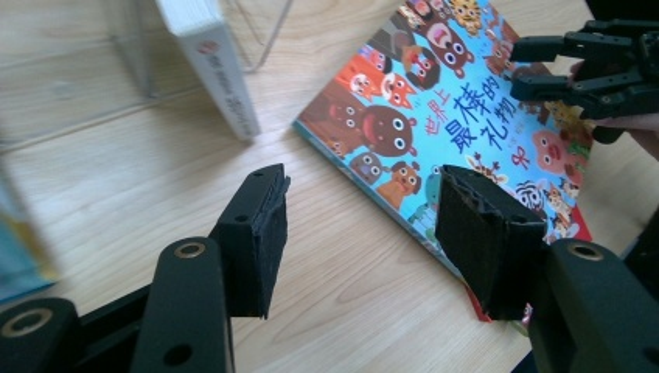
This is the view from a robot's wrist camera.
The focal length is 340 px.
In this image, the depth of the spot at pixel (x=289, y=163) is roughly 0.240 metres.
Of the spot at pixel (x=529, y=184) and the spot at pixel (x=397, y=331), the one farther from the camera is the spot at pixel (x=529, y=184).
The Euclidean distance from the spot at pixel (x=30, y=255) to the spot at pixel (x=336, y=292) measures 0.173 metres.
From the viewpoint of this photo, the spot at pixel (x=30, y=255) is 0.170 metres away.
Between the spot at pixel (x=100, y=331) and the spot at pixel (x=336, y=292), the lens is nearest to the spot at pixel (x=100, y=331).
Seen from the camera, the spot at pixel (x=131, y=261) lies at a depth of 0.187 metres.
